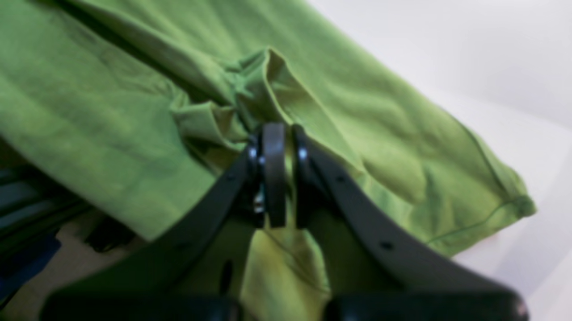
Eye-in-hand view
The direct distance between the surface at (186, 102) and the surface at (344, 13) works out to 118 millimeters.
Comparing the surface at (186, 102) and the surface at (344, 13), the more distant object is the surface at (344, 13).
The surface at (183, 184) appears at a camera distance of 138 millimeters.
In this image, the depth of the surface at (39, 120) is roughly 123 millimeters.
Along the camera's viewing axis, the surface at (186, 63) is 133 millimeters out.
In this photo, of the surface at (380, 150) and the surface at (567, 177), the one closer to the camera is the surface at (380, 150).
